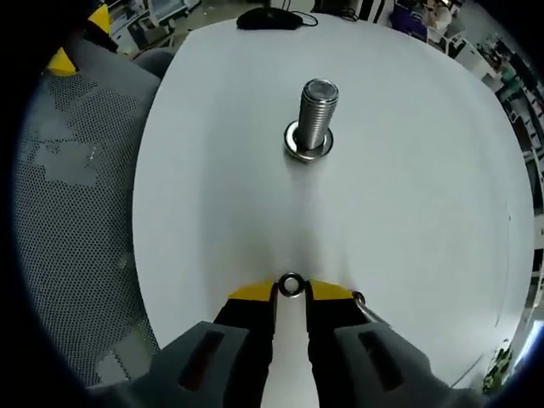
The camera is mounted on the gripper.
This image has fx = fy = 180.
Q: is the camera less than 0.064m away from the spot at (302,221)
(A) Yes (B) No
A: B
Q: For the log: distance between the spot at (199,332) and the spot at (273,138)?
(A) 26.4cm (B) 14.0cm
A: B
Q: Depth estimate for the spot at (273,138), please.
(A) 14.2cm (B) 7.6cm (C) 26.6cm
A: A
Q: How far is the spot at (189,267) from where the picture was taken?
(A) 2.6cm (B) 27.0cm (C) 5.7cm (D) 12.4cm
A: D
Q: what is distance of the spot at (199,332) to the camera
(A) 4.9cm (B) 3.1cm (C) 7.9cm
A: A
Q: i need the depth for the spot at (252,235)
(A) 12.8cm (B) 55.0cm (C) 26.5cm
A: A
